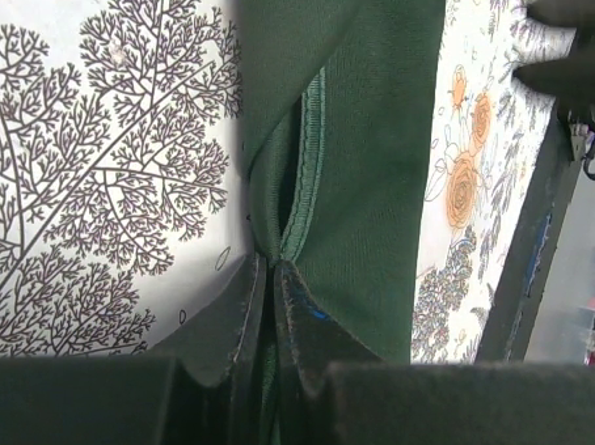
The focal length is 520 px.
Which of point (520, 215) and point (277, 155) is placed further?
point (520, 215)

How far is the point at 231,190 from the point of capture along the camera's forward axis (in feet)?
0.461

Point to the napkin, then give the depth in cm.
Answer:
(375,124), 16.0 cm

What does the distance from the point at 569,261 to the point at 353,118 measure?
0.472m

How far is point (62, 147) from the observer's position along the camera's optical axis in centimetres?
10.1

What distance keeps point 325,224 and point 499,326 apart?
0.270m

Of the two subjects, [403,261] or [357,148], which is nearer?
[357,148]

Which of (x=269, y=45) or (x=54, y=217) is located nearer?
(x=54, y=217)

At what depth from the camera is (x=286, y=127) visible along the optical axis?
5.33 inches

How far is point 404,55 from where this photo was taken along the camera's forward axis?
16.2cm

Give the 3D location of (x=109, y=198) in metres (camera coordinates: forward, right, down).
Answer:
(0.111, -0.041, -0.005)

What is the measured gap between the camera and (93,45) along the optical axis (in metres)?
0.103

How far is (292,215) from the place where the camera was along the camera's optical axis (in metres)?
0.140

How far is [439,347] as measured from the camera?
0.932ft

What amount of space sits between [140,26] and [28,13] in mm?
25

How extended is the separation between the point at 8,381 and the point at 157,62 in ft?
0.316

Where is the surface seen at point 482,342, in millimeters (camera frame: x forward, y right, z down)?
(348, 123, 79)

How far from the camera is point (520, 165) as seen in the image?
13.81 inches
